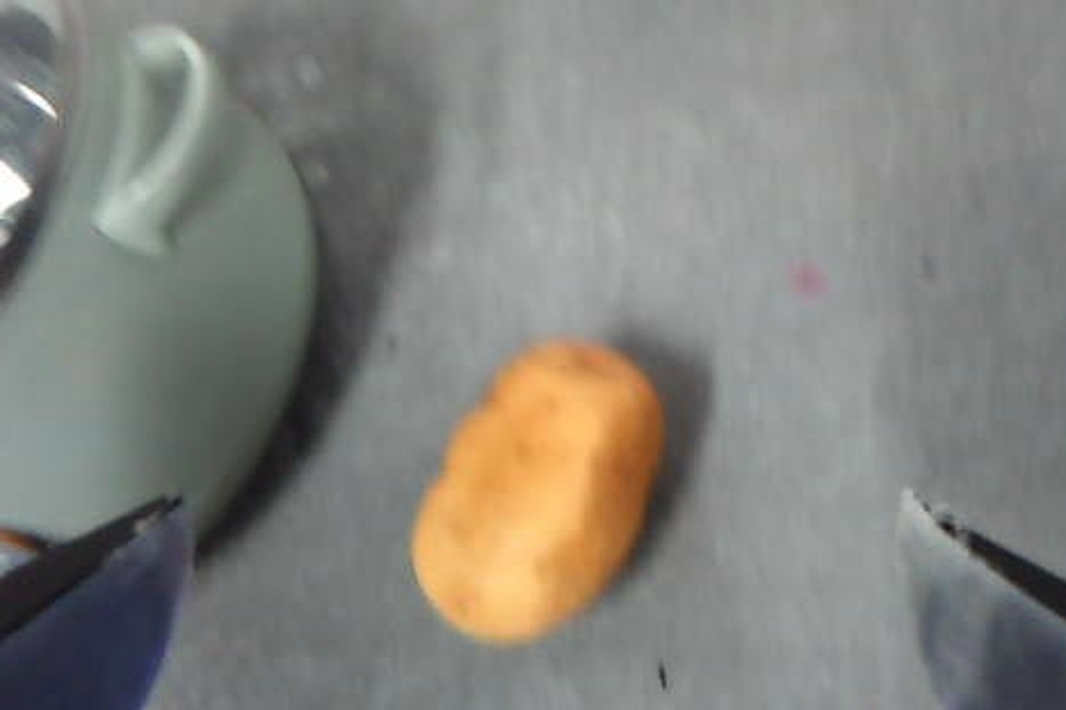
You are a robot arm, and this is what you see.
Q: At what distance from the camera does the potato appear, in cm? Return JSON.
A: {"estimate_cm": 28.2}
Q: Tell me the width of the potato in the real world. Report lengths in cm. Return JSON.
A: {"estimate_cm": 6.1}
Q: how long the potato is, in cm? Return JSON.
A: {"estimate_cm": 9.2}
